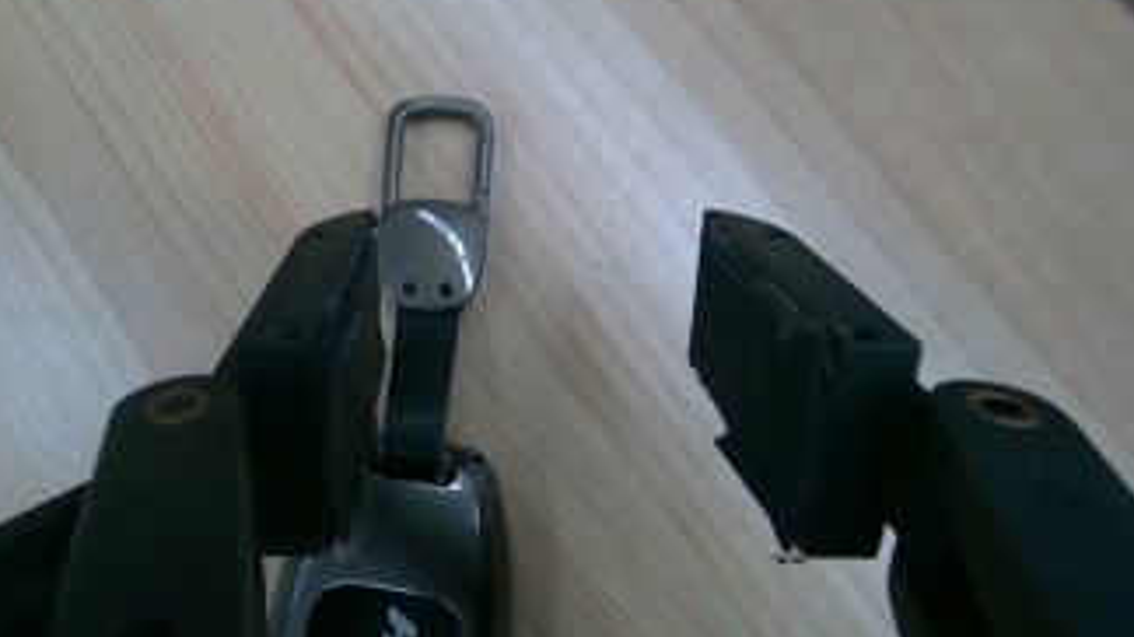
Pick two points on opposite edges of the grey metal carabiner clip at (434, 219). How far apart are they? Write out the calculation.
Actual size ≈ 4.2 cm
Edges: (428, 310), (442, 100)
Apparent size = sqrt((442 - 428)^2 + (310 - 100)^2) = 210 px
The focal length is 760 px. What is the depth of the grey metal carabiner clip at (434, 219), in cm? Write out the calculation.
Distance from the camera = focal length * actual size / apparent size = 760 * 4.2 / 210 = 15.2 cm
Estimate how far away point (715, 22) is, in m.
0.158
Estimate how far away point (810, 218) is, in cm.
15.2
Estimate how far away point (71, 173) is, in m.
0.157
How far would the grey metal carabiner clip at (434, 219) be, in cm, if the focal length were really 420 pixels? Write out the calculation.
Distance from the camera = focal length * actual size / apparent size = 420 * 4.2 / 210 = 8.4 cm
